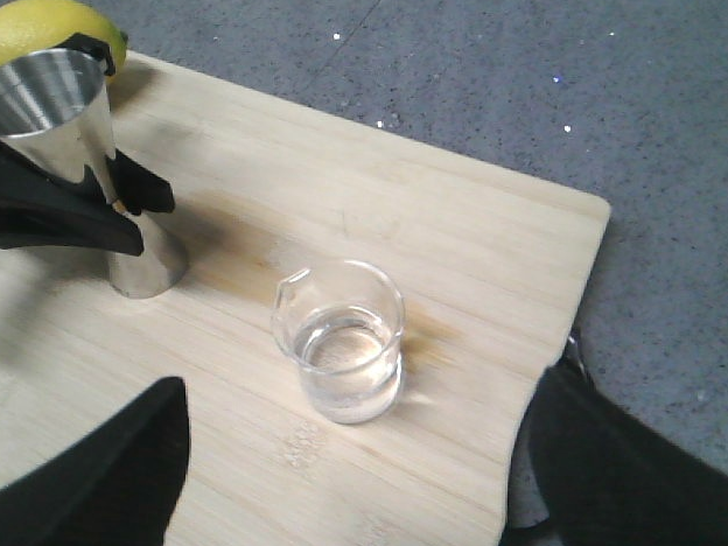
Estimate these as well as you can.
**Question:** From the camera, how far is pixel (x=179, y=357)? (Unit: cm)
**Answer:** 26.6 centimetres.

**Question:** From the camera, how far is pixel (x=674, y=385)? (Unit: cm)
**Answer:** 26.4 centimetres.

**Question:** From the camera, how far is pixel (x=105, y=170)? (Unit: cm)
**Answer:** 23.1 centimetres.

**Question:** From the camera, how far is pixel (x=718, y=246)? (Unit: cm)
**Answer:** 30.5 centimetres.

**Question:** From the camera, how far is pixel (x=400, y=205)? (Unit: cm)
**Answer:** 31.0 centimetres.

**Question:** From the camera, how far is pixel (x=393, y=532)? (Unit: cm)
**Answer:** 21.9 centimetres.

